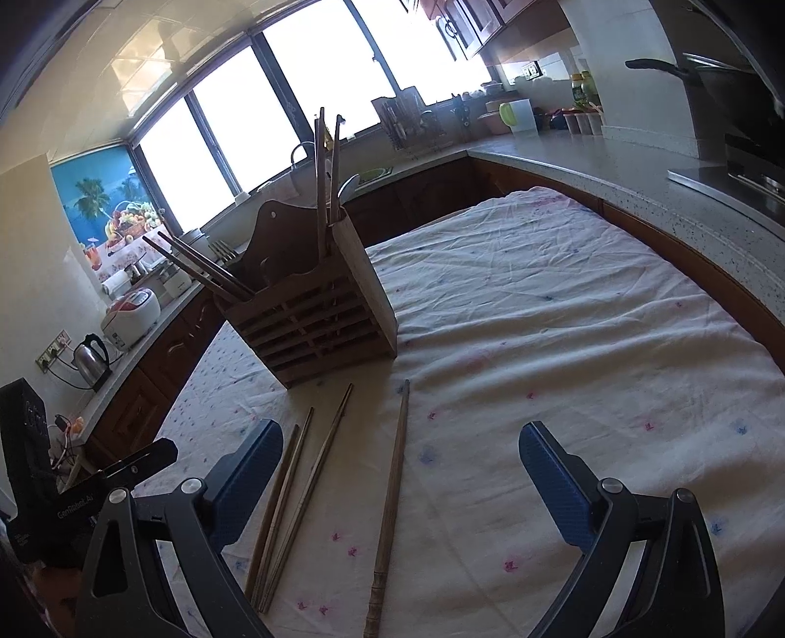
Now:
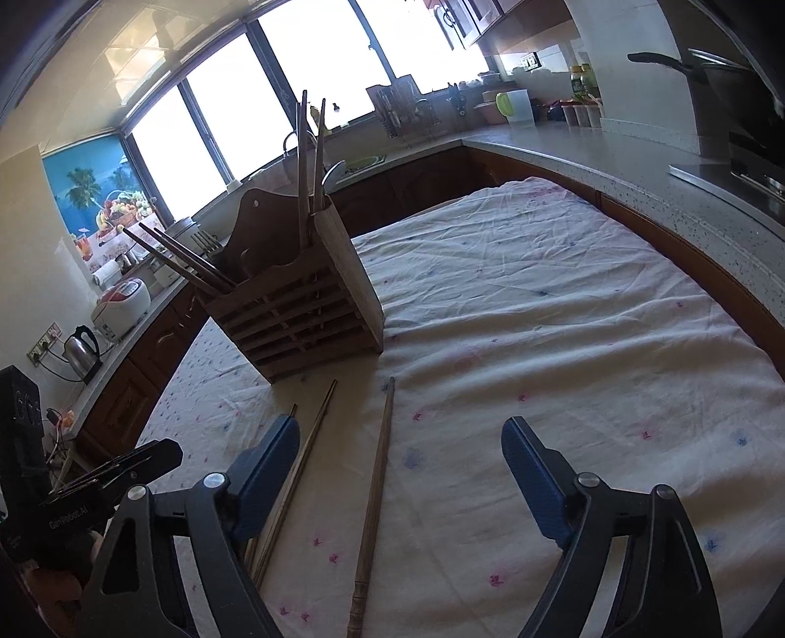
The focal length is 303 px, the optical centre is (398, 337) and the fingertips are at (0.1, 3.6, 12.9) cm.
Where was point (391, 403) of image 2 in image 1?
[406, 404]
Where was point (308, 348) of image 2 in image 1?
[325, 353]
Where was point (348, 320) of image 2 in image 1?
[363, 326]
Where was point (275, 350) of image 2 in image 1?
[293, 355]
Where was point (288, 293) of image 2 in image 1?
[306, 301]
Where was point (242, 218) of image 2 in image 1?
[259, 229]
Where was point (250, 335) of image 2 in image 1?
[269, 341]
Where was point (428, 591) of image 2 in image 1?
[445, 579]
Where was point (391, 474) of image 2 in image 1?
[407, 470]
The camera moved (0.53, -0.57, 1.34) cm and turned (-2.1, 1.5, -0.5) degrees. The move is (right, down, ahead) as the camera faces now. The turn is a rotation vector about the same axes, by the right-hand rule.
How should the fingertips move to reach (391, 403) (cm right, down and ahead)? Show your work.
Same point in image 1: (406, 404)
Lens distortion: small
With the camera's turn undone = (406, 404) rotated by (2.1, -1.5, 0.5) degrees = (398, 392)
Shift in y = 392 - 403 = -11 px
Pixels from centre = 392 - 337 = 55 px
Depth = (focal length * move down - pixels from centre * move ahead) / shift = (303 * (-0.57) - 55 * 1.34) / (-11) = (-172.71 - 73.7) / (-11) = -246.41 / (-11) = 22.4 cm
Right of the camera = (x - centre x) * depth / focal length = (391 - 398) * 22.4 / 303 = -0.5 cm
Down from the camera = (y - centre y) * depth / focal length = (403 - 337) * 22.4 / 303 = 4.9 cm
Offset = (right, down, depth) - fingertips = (-0.5, 4.9, 22.4) - (0.1, 3.6, 12.9) = (-0.6, 1.3, 9.5) cm
Would closing now pinch that exact spot? no
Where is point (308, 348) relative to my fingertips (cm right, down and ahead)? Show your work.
Same point in image 1: (325, 353)
Lens distortion: small
With the camera's turn undone = (325, 353) rotated by (2.1, -1.5, 0.5) degrees = (317, 341)
Shift in x = 317 - 308 = 9 px, too small to triangulate
Depth by eye: about 28.4 cm
Right of the camera: about -8.7 cm
Down from the camera: about 1.1 cm
Offset = (right, down, depth) - fingertips = (-8.7, 1.1, 28.4) - (0.1, 3.6, 12.9) = (-8.8, -2.5, 15.5) cm
Would closing now pinch that exact spot? no
